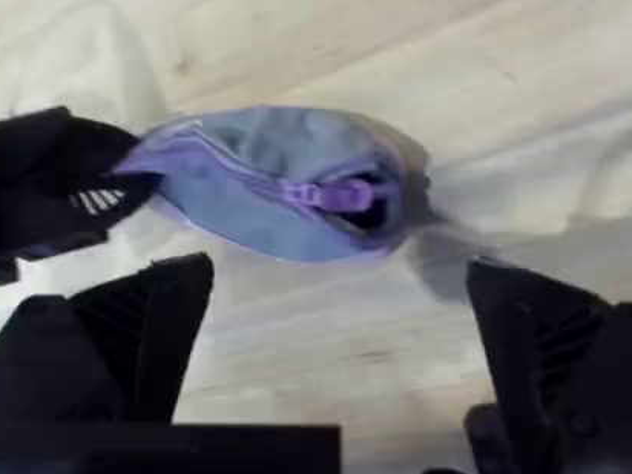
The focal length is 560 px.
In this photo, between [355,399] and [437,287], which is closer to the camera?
[437,287]

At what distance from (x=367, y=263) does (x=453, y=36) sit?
15.9cm

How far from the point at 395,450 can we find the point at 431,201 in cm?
17.8

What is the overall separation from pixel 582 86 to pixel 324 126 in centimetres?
15.1

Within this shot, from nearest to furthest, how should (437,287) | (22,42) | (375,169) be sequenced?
(375,169), (437,287), (22,42)

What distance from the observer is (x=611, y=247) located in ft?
1.053

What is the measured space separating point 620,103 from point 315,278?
226 millimetres

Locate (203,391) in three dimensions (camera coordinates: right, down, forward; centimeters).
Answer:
(-9.3, 12.9, 47.1)

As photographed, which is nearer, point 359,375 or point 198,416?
point 359,375

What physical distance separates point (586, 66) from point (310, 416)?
0.995 feet

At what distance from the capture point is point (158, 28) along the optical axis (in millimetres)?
450

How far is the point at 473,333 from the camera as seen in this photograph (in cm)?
36.3

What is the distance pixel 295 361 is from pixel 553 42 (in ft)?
0.916

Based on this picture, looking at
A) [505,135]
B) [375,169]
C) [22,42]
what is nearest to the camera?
[375,169]

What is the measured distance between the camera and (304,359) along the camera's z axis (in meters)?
0.424

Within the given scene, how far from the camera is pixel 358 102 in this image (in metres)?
0.381

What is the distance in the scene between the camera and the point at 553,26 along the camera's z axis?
321mm

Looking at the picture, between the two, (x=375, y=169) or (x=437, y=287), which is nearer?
(x=375, y=169)

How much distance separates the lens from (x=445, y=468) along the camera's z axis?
1.256 feet

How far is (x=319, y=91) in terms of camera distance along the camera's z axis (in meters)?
0.393

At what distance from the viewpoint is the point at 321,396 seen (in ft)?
1.379

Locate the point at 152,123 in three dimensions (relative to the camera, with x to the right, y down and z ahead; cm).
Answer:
(-13.4, -9.3, 46.3)

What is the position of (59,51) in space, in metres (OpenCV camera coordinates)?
(-0.228, -0.165, 0.503)
